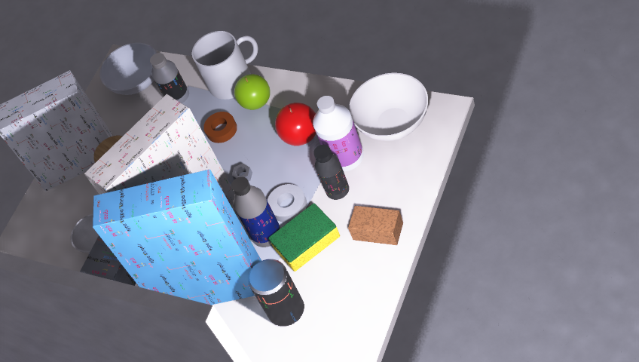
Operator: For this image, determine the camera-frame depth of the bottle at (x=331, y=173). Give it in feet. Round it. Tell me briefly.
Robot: The depth is 6 feet.
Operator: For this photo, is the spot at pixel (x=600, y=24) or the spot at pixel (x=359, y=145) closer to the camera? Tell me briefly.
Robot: The spot at pixel (x=359, y=145), by the look of it.
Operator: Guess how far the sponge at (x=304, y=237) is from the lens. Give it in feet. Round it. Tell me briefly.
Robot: The depth is 6 feet.
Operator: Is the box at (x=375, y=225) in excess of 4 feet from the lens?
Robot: Yes
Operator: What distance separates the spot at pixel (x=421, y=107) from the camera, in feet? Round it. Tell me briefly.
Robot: The depth is 6 feet.
